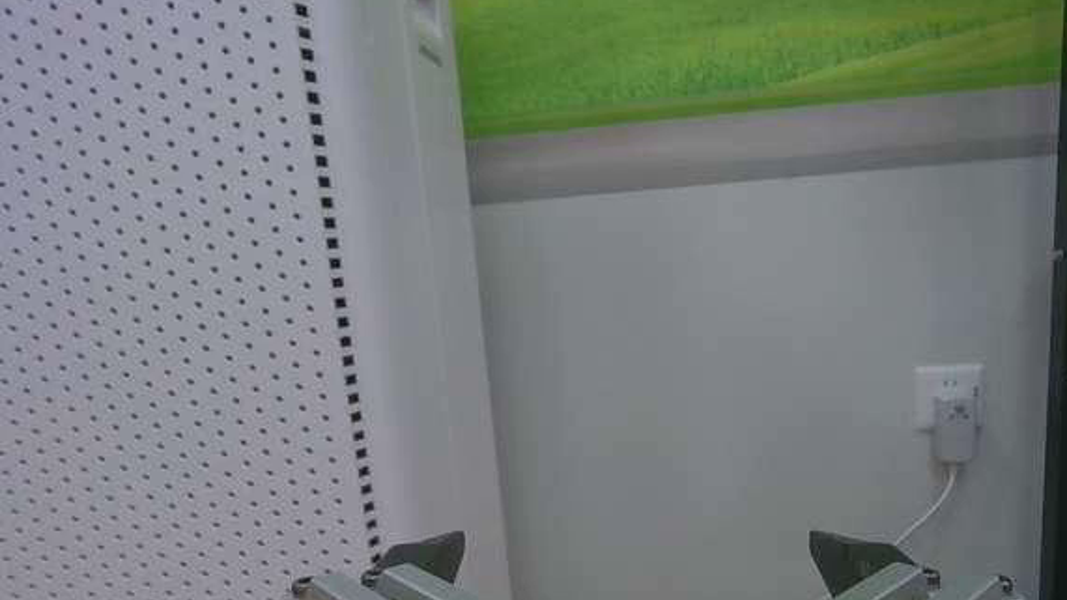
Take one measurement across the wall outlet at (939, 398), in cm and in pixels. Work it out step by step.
Physical size ≈ 8.3 cm
Edges: (916, 398), (983, 398)
Size in the image = 983 − 916 = 67 px
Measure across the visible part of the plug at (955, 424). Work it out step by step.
Physical size ≈ 8.5 cm
Edges: (955, 397), (955, 462)
Size in the image = 462 − 397 = 65 px
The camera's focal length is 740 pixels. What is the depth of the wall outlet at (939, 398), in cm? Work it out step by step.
Depth = focal length × physical size / size in the image = 740 × 8.3 / 67 = 91.7 cm
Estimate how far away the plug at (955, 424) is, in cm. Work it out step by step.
Depth = focal length × physical size / size in the image = 740 × 8.5 / 65 = 96.8 cm
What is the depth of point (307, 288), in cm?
52.1
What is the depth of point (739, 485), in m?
1.02
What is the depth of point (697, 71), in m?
0.92
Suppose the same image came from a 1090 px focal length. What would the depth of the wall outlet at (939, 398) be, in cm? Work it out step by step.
Depth = focal length × physical size / size in the image = 1090 × 8.3 / 67 = 135.0 cm
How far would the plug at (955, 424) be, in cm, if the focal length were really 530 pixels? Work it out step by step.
Depth = focal length × physical size / size in the image = 530 × 8.5 / 65 = 69.3 cm
